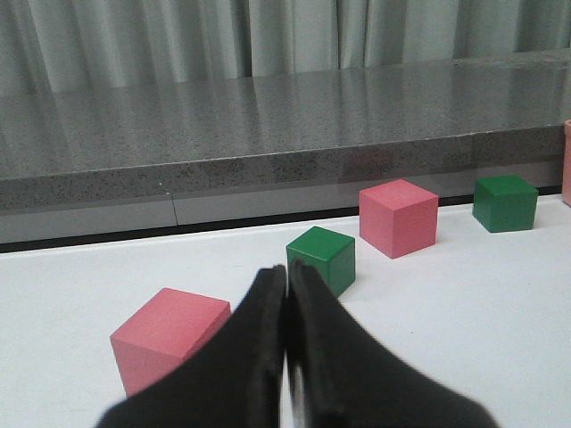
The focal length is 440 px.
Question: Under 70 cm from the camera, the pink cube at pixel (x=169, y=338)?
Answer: Yes

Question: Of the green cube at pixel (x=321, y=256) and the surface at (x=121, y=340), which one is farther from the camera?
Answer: The green cube at pixel (x=321, y=256)

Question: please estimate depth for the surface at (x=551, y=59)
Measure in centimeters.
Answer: About 99.8 cm

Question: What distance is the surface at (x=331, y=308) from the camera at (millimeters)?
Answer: About 92 mm

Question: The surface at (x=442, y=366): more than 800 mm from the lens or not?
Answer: No

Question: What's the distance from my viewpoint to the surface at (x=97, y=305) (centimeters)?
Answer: About 43.7 cm

